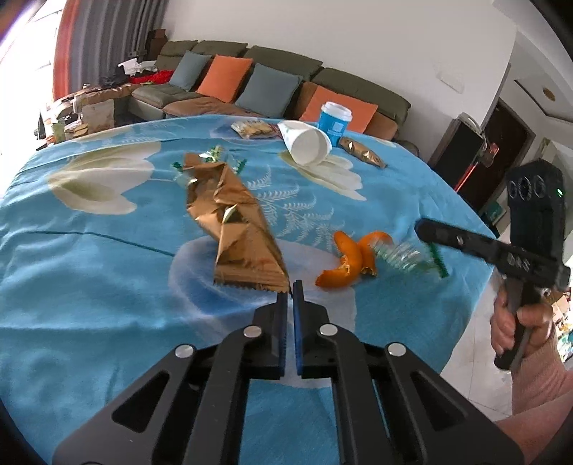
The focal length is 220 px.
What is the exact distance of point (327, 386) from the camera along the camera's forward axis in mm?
112

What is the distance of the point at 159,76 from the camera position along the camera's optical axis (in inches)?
62.08

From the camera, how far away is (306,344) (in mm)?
73

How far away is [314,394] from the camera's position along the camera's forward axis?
4.21 inches

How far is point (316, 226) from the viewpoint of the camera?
0.707 ft

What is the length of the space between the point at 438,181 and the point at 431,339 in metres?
0.486

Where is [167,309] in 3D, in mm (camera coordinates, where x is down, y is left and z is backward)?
(49, 76, -117)

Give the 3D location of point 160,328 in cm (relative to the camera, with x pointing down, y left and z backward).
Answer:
(5.8, 7.7, -10.6)

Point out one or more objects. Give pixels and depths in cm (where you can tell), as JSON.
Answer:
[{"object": "brown packet", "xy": [362, 152], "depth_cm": 38.3}, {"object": "tipped white paper cup", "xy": [306, 143], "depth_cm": 28.0}, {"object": "crumpled gold foil wrapper", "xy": [236, 229], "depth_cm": 12.4}, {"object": "clear snack bag", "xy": [253, 129]}, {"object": "blue flowered tablecloth", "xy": [90, 272]}, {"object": "upright blue cup", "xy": [335, 122], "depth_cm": 35.5}]

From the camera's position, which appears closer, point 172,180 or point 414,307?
point 414,307

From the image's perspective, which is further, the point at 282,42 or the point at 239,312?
the point at 282,42

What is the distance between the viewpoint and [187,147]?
250 mm

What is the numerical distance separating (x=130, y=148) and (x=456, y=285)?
0.454 metres

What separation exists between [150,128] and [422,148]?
173.5 centimetres

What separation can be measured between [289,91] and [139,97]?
1.350 m

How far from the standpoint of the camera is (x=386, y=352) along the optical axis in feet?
0.208

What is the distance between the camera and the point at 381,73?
1224mm

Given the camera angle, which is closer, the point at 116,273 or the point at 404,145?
the point at 116,273
